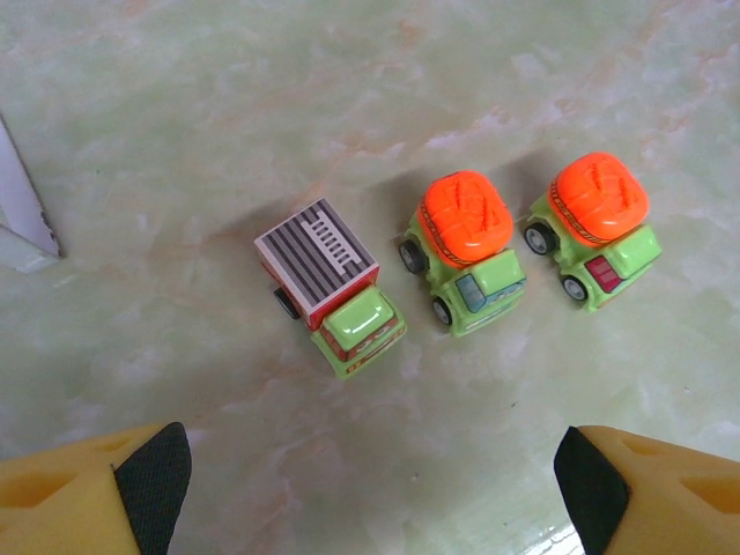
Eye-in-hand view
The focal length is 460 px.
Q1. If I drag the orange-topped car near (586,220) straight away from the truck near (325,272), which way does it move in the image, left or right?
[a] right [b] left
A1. a

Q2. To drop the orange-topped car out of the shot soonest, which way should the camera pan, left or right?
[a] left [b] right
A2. a

